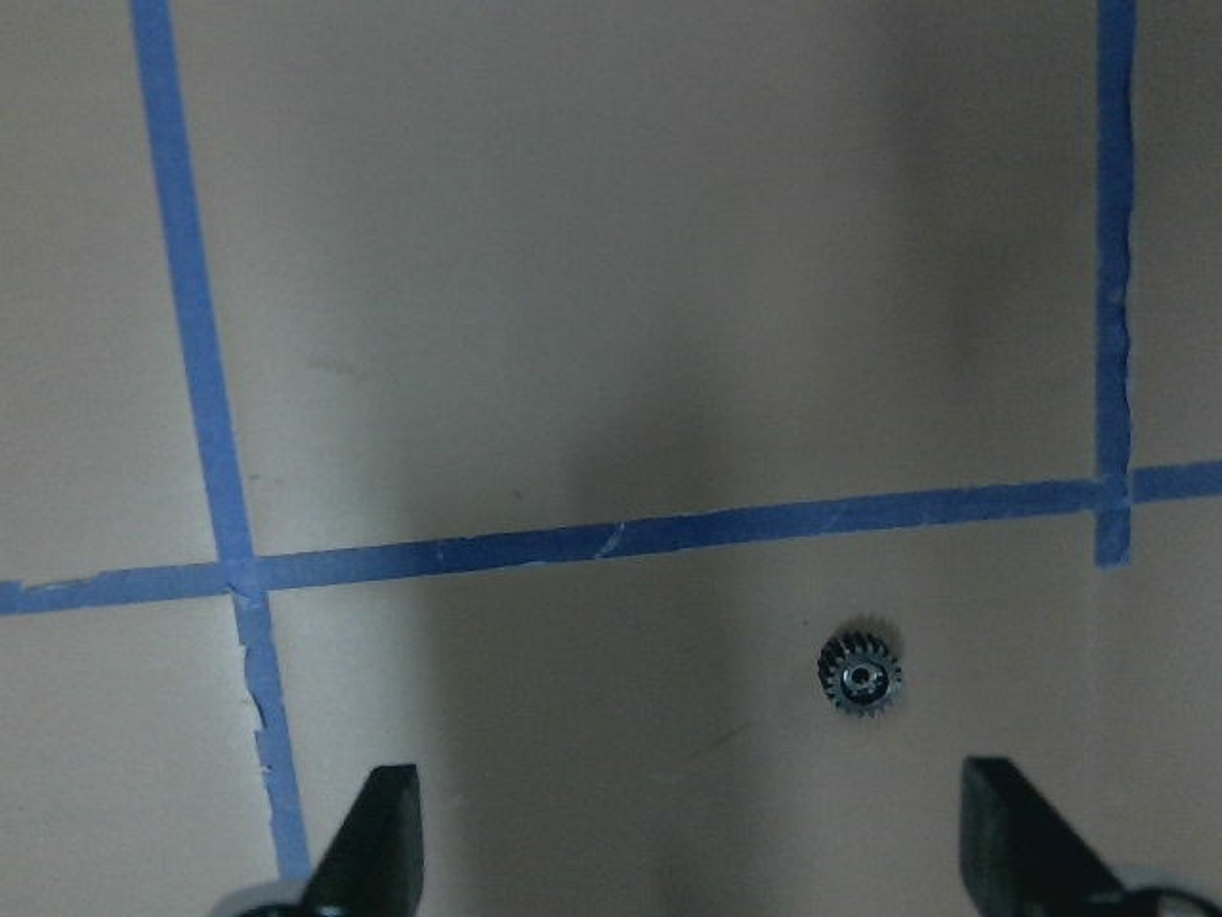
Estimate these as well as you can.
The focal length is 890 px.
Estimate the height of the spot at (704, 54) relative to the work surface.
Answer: 0.0 inches
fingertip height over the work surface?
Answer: 3.6 inches
